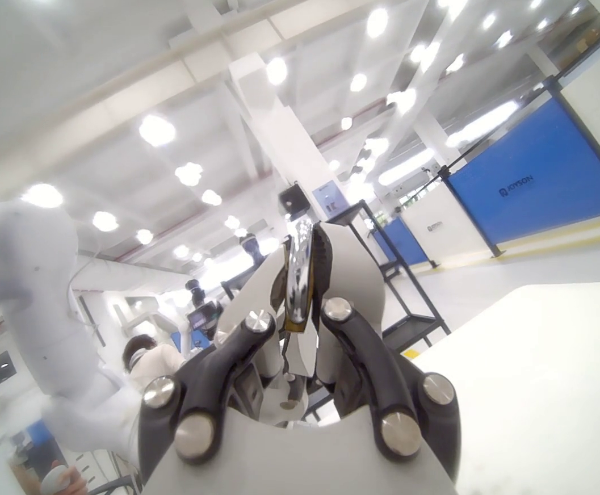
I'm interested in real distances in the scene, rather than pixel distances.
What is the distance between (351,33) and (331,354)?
4.299m

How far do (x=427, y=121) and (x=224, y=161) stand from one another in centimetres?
383.3

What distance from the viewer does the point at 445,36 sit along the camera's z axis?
3.669m

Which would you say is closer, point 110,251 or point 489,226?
point 489,226

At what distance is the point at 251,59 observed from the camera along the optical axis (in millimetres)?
2664

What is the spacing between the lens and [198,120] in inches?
134.11

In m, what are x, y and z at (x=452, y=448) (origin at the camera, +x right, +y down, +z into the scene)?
(0.036, 0.048, 0.061)

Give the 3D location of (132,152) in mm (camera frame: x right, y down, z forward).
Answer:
(-2035, -1146, 3296)

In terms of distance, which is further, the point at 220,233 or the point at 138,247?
the point at 220,233

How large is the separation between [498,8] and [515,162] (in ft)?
10.935

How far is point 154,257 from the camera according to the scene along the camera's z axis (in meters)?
5.567

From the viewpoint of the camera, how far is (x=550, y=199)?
80.63 inches

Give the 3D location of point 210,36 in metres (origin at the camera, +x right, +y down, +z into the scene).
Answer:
(-0.867, -2.030, 2.569)

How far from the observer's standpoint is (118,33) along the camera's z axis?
7.500ft

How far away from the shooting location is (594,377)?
0.271 meters

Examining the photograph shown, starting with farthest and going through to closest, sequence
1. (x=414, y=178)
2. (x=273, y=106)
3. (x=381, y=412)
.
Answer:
(x=414, y=178) → (x=273, y=106) → (x=381, y=412)

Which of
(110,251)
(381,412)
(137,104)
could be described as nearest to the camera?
(381,412)

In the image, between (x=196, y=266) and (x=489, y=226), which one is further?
(x=196, y=266)

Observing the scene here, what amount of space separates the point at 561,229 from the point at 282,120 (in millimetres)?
3092

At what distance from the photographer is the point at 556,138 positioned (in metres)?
1.774

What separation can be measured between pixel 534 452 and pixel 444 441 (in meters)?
0.311

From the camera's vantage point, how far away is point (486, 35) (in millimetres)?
4024

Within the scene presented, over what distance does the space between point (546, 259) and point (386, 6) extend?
334.2 centimetres
